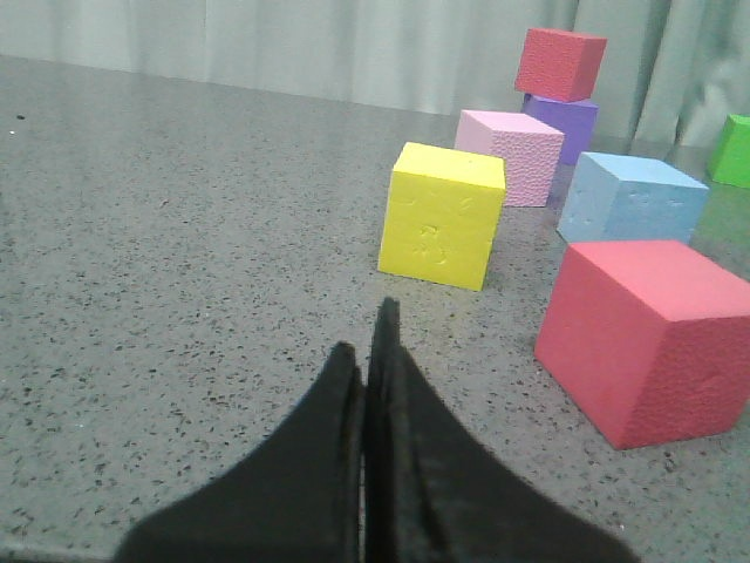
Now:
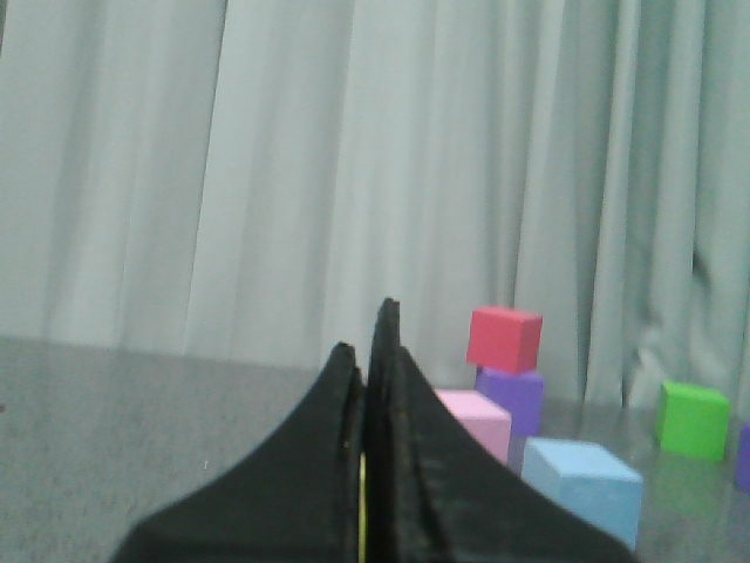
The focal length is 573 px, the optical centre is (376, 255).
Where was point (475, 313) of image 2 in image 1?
[530, 32]
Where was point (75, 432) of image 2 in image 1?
[101, 140]
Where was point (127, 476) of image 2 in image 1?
[158, 179]
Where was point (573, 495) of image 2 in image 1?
[629, 201]
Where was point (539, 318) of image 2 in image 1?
[604, 39]
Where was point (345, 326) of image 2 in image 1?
[379, 52]
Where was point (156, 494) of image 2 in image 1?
[190, 194]
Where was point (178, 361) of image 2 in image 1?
[202, 87]
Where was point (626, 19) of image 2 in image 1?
out of view
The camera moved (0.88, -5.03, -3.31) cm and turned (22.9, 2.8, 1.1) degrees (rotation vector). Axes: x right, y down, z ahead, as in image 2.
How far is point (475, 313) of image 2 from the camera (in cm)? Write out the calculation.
In image 1: (530, 32)
Lens distortion: small
Corrected for the turn = (530, 32) rotated by (-22.9, -2.8, -1.1) degrees = (489, 270)
Shift in y = 270 - 313 = -43 px
Pixels from centre = 270 - 255 = 15 px
Depth = (focal length * move down - pixels from centre * move ahead) / shift = (573 * (-5.03) - 15 * (-3.31)) / (-43) = (-2882.19 - (-49.65)) / (-43) = -2832.54 / (-43) = 65.9 cm
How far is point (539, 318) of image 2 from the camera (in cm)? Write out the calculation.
In image 1: (604, 39)
Lens distortion: small
Corrected for the turn = (604, 39) rotated by (-22.9, -2.8, -1.1) degrees = (557, 275)
Shift in y = 275 - 318 = -43 px
Pixels from centre = 275 - 255 = 20 px
Depth = (focal length * move down - pixels from centre * move ahead) / shift = (573 * (-5.03) - 20 * (-3.31)) / (-43) = (-2882.19 - (-66.2)) / (-43) = -2815.99 / (-43) = 65.5 cm
